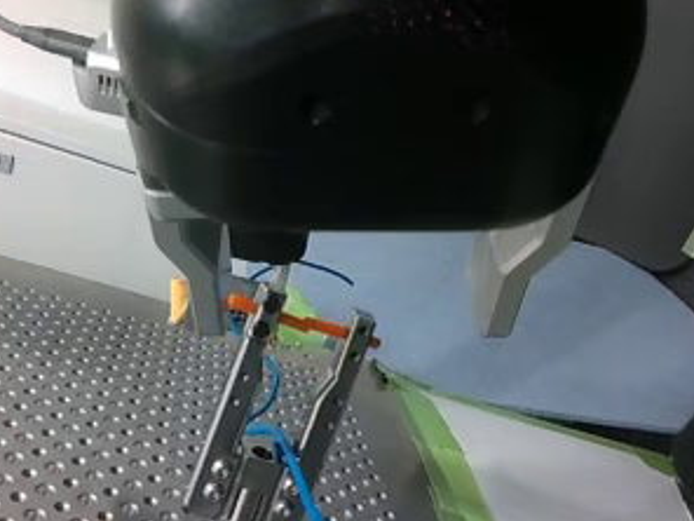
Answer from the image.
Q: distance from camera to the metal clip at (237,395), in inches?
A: 6.9
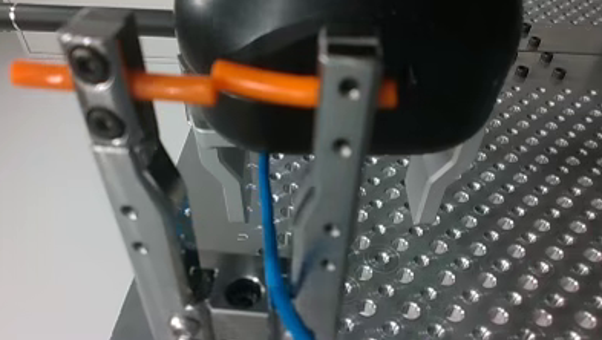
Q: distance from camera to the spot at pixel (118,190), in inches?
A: 2.3
